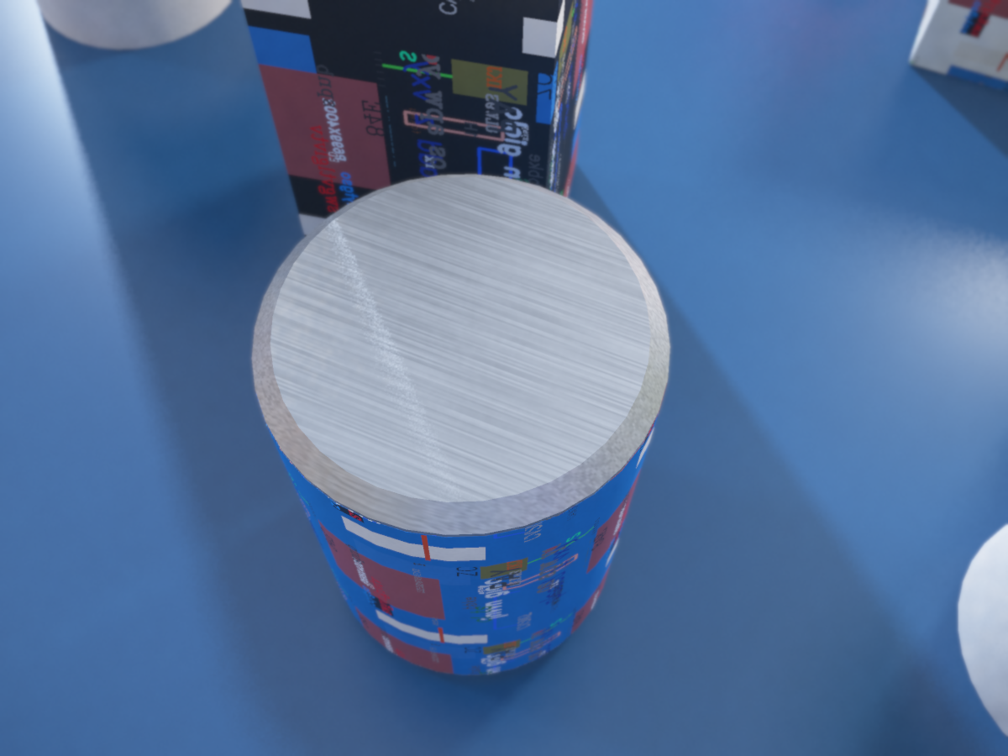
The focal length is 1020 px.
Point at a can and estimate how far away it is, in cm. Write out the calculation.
Location: (464, 410)
Endpoints: (252, 353), (638, 476)
Apparent span = sqrt((638 - 252)**2 + (476 - 353)**2) = 405 px
True span ~ 7.2 cm
Depth = focal length * true span / apparent span = 1020 * 7.2 / 405 = 18.1 cm
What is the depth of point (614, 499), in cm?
18.1
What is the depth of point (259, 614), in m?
0.263
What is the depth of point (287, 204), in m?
0.327
